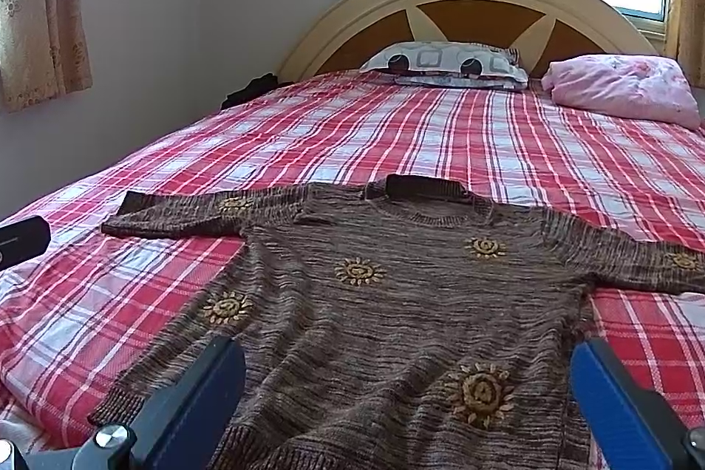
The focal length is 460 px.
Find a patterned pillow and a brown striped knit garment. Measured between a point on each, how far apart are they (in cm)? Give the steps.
Patterned pillow: pixel (411, 63), depth ~ 165.4 cm
Brown striped knit garment: pixel (407, 321), depth ~ 41.6 cm
Offset in the image plane ~ 67.8 cm
Depth offset = 165.4 - 41.6 = 123.8 cm
Straight-line distance = sqrt(offset in the image plane**2 + depth offset**2) = sqrt(67.8**2 + 123.8**2) = 141.1 cm
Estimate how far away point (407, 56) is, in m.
1.654
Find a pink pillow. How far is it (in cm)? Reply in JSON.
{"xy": [632, 87], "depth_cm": 141.4}
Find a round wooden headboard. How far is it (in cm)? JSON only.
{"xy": [526, 10], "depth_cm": 177.8}
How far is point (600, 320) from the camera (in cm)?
40.1
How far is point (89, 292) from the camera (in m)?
0.427
